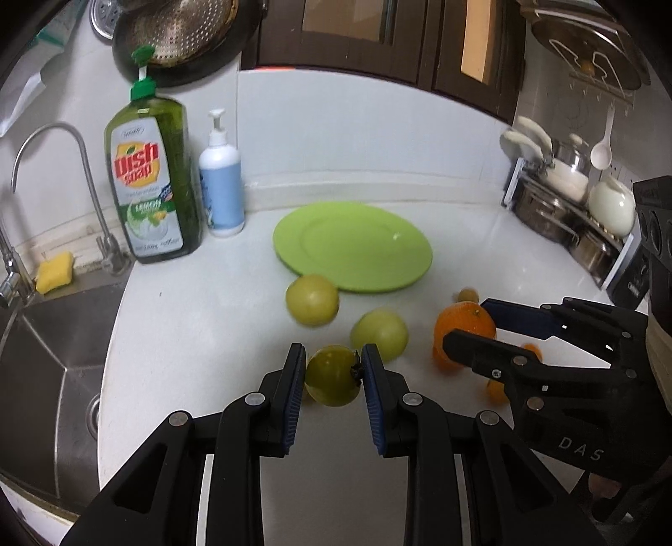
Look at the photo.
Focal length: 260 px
point (337, 386) observed depth: 10.6cm
depth to point (442, 208): 52.5cm
range point (292, 159) to point (200, 442): 43.4cm
point (292, 159) distance from lens: 40.4cm
